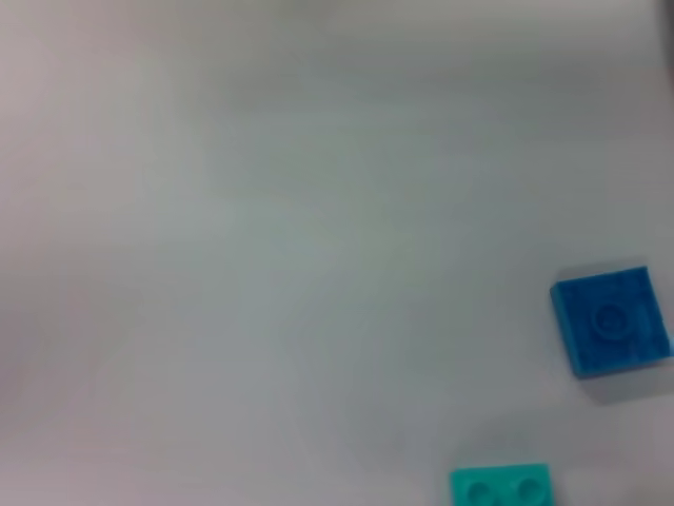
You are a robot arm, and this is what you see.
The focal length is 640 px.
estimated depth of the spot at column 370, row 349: 0.231 metres
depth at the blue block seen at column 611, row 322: 0.223 metres
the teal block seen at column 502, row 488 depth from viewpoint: 0.206 metres
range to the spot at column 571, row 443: 0.218 metres
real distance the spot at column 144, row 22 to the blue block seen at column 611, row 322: 0.227 metres
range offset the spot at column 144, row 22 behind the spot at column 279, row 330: 0.048 metres
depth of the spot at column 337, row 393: 0.226 metres
